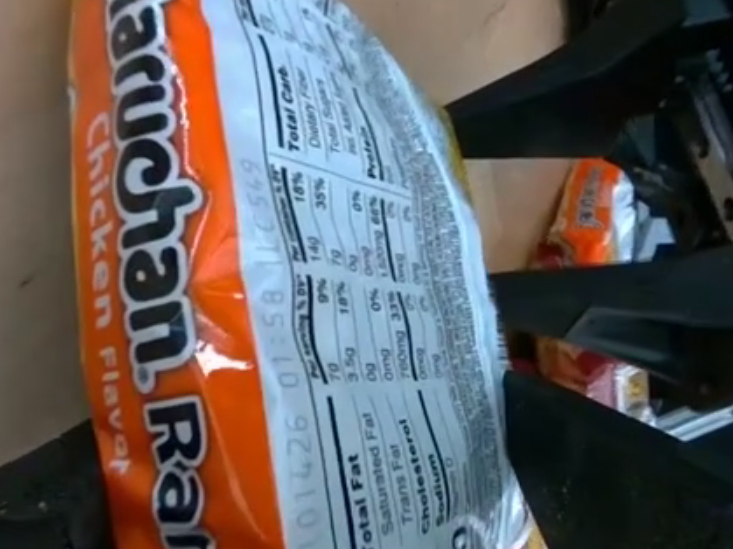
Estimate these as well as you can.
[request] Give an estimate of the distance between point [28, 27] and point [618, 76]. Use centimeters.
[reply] 14.5 centimeters.
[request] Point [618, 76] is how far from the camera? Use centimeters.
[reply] 16.3 centimeters.
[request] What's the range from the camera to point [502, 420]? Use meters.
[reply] 0.108 meters.
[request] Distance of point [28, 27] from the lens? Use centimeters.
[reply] 8.0 centimeters.
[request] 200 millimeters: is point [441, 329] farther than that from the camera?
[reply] No.
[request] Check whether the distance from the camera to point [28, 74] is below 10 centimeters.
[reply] Yes.
